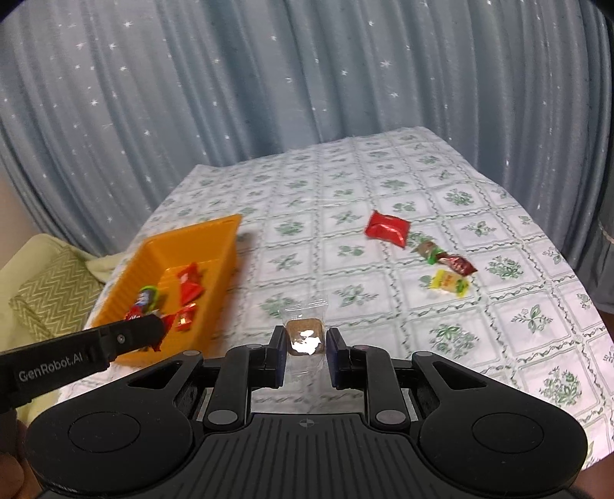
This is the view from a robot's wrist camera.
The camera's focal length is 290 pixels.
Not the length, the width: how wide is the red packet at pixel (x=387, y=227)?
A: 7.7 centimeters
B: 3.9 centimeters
B

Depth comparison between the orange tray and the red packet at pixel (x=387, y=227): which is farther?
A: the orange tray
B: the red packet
A

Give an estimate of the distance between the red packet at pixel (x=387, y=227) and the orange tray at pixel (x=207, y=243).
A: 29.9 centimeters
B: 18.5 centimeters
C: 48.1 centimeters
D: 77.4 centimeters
A

